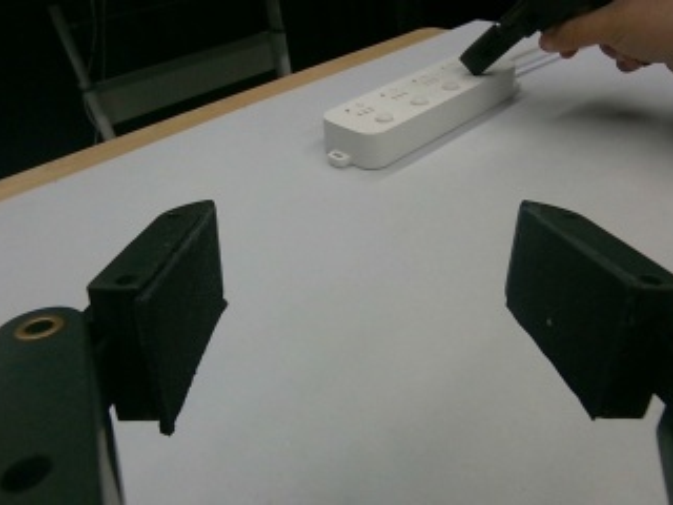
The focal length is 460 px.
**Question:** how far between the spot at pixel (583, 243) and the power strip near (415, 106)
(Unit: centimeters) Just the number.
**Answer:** 31.6

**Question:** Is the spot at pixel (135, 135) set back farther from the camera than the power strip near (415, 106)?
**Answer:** Yep.

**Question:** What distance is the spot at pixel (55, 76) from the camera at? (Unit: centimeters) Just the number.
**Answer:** 152.3

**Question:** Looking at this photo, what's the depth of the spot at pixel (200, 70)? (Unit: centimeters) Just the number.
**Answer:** 174.4

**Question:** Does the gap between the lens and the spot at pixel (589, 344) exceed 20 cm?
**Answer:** Nope.

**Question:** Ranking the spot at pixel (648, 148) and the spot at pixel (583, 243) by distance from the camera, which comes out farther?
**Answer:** spot at pixel (648, 148)

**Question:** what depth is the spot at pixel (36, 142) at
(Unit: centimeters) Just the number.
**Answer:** 160.2

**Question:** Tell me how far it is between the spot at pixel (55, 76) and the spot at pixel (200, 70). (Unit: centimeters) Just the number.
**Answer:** 49.1

